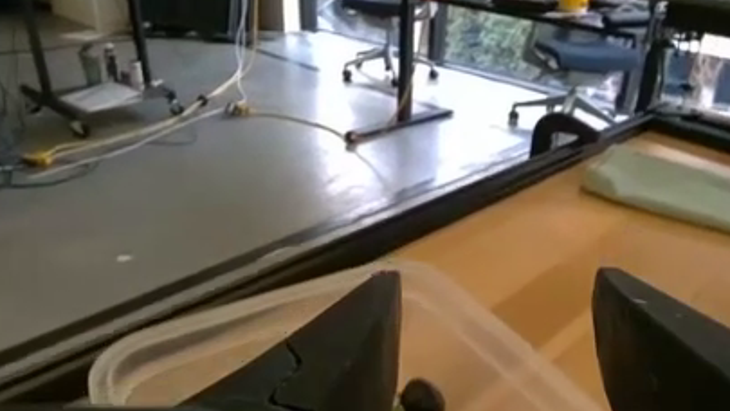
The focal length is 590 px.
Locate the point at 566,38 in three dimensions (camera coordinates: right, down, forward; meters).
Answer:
(1.118, -0.924, 3.107)

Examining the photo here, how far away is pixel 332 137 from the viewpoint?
3.061 metres

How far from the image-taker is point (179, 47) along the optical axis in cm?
461.7

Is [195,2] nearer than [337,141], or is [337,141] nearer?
[337,141]

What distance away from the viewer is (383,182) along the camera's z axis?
2.611 metres

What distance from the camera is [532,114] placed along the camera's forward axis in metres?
3.499

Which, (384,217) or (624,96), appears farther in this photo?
(624,96)

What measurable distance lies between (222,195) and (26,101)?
4.819ft

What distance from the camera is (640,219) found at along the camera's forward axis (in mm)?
520

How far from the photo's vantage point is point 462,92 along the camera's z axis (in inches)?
149.75

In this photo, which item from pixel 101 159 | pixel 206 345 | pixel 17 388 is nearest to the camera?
pixel 17 388

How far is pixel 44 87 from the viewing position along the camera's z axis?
10.092 feet

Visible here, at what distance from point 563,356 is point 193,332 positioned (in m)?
0.226

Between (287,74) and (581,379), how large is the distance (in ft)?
12.818

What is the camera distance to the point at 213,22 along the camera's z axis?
15.283 feet

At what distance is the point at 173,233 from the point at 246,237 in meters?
0.252

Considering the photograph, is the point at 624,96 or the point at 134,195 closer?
the point at 134,195

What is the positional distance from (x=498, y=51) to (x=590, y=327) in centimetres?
409.1

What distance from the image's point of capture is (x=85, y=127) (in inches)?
117.24

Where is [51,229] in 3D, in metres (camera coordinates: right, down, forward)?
(-1.091, 0.085, 2.188)

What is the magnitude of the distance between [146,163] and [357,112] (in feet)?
3.967

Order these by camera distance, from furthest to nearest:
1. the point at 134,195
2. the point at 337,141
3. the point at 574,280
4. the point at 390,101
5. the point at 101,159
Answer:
the point at 390,101 > the point at 337,141 > the point at 101,159 > the point at 134,195 > the point at 574,280

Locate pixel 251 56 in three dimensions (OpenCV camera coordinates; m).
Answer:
(-0.833, -1.115, 4.490)
